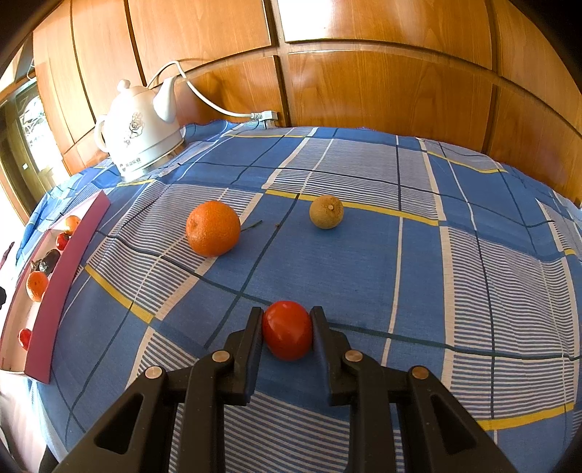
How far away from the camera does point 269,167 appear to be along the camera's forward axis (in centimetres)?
24.8

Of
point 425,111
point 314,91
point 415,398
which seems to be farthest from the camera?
point 314,91

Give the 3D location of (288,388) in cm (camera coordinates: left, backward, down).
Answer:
(-0.1, -9.8, 6.7)

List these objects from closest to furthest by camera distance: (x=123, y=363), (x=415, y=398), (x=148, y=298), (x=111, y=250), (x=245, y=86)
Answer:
(x=415, y=398), (x=123, y=363), (x=148, y=298), (x=111, y=250), (x=245, y=86)

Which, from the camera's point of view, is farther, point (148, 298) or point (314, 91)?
point (314, 91)

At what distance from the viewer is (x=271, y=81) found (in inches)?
12.66

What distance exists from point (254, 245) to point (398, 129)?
1.106ft

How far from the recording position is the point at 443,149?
252 millimetres

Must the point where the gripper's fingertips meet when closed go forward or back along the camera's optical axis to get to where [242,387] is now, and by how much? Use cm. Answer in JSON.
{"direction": "back", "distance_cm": 6.5}

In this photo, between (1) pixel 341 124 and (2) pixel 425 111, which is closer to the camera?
(2) pixel 425 111

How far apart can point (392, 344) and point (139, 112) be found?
0.442 meters

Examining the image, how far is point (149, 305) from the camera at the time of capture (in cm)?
13.6

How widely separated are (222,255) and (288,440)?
131 mm

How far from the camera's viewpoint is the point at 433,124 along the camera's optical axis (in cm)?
27.4

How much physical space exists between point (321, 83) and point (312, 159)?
0.623ft

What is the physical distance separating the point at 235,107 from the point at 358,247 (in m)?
0.409

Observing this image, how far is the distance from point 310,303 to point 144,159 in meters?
0.371

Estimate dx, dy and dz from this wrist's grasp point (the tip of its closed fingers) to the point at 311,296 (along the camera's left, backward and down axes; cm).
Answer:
(-1.4, -0.4, -1.1)

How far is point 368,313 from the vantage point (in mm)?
120

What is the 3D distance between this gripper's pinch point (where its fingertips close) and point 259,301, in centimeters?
2.0

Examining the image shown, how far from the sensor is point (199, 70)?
32.8cm

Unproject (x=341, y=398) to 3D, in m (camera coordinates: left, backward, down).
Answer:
(-0.019, -0.063, 0.049)

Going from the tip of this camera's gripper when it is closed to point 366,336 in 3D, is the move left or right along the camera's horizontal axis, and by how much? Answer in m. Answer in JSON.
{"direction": "right", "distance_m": 0.043}

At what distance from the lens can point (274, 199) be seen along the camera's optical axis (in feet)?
0.668

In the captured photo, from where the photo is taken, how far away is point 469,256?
13.3cm

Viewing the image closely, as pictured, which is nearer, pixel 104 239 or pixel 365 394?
pixel 365 394

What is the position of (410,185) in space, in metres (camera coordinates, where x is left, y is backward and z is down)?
(-0.128, -0.197, -0.071)
